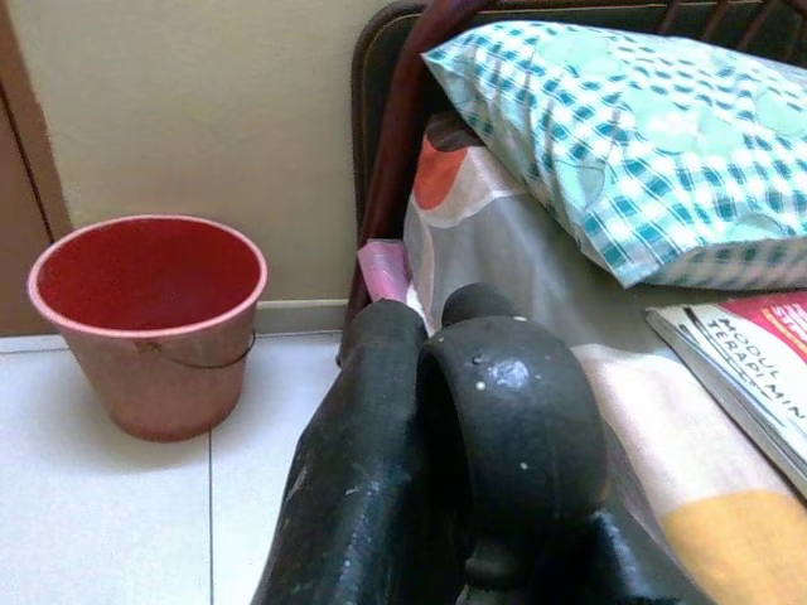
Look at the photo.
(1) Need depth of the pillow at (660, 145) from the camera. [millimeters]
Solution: 382 mm from the camera.
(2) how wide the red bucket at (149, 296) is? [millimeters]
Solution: Around 290 mm across.
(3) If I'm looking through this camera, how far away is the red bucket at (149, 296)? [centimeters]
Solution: Approximately 85.4 cm.
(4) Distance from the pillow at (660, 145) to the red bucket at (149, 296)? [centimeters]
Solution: They're about 78.5 cm apart.
